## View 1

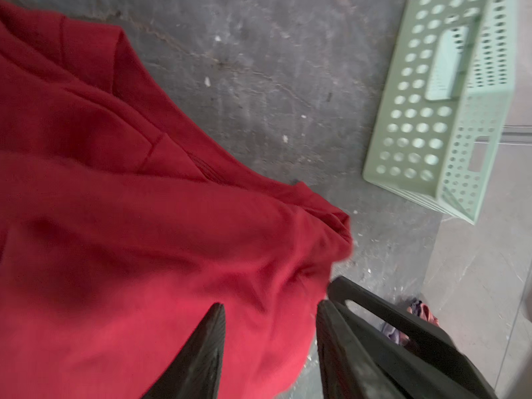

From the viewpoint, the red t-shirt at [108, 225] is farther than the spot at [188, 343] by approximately 3.4 cm.
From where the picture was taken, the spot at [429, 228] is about 52.6 cm away.
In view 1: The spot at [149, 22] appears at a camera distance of 10.7 cm.
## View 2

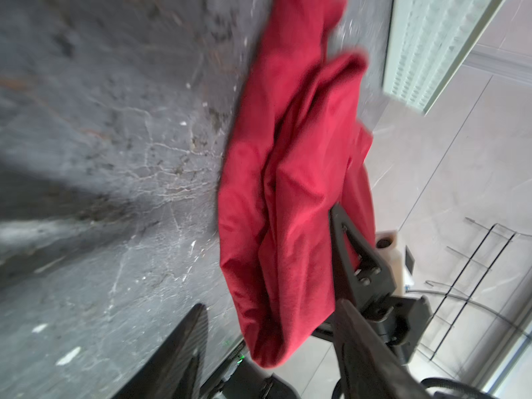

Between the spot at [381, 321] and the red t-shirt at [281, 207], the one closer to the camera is the red t-shirt at [281, 207].
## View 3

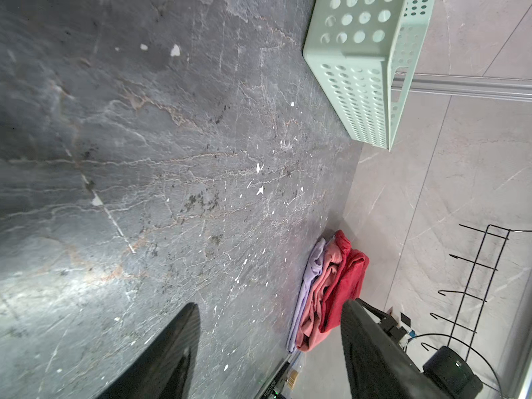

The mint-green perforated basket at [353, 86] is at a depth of 23.3 cm.
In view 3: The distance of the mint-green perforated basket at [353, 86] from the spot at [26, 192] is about 26.1 cm.
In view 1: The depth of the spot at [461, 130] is 43.6 cm.
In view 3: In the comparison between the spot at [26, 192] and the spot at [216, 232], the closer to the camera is the spot at [26, 192].
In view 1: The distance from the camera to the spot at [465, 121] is 43.1 cm.
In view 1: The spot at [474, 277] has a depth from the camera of 57.6 cm.
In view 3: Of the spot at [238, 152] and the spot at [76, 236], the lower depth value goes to the spot at [76, 236].
